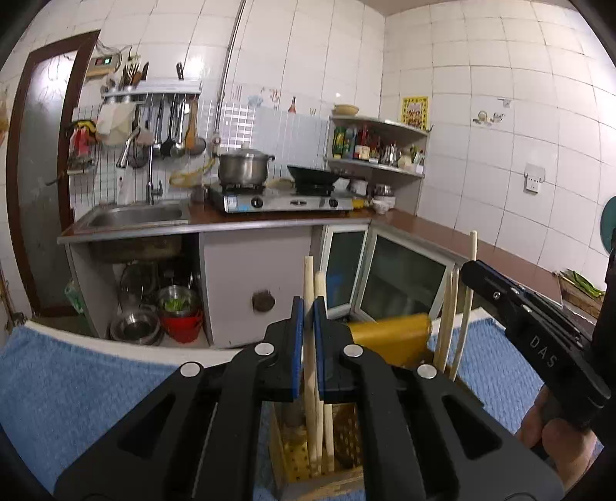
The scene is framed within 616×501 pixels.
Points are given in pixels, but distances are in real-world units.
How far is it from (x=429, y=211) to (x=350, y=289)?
81.6 cm

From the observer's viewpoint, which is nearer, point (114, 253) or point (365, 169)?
point (114, 253)

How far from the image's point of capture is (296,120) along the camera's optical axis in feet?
4.858

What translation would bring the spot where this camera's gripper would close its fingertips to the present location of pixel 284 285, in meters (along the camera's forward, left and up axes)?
(1.114, 0.121, -0.176)

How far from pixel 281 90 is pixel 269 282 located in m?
1.226

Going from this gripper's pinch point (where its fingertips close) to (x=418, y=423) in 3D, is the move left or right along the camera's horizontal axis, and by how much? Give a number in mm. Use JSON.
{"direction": "right", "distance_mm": 35}

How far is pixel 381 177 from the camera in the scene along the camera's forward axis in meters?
1.877

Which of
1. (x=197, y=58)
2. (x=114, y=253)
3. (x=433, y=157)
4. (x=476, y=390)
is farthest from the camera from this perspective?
(x=433, y=157)

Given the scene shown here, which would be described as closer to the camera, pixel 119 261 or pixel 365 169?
pixel 119 261

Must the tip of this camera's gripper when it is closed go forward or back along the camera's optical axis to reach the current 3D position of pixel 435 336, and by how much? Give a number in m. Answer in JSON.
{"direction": "forward", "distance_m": 0.258}

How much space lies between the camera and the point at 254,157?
1.031 metres

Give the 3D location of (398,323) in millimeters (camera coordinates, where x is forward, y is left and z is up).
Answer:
(163, -69, -59)

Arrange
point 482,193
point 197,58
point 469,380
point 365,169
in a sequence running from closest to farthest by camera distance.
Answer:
point 469,380, point 197,58, point 482,193, point 365,169

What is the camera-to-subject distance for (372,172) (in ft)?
6.362

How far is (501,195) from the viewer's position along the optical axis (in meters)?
1.093

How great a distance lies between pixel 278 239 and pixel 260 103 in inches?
35.96

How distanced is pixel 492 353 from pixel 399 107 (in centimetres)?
192.7

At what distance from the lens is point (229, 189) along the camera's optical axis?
1082mm

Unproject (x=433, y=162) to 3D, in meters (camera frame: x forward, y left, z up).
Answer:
(1.485, -0.915, 0.602)

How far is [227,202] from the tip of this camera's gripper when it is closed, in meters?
0.890

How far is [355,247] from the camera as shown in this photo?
1.336m

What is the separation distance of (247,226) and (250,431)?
918mm

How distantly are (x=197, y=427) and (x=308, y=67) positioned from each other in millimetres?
1861

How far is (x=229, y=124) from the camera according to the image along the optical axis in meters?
1.250

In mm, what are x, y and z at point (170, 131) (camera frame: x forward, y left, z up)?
(1014, 732, 608)

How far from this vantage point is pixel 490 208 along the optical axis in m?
1.171

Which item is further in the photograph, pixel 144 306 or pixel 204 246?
pixel 144 306
